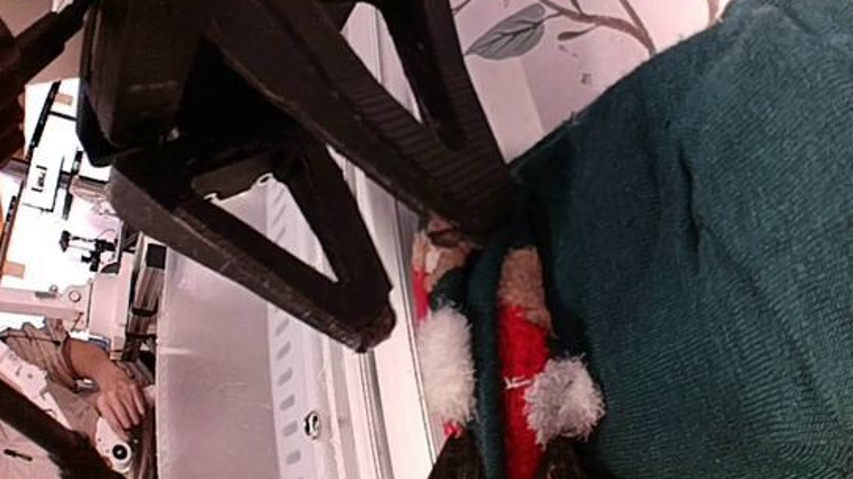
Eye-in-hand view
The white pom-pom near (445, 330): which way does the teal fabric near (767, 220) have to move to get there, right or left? left
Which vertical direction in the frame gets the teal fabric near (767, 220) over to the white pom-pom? down
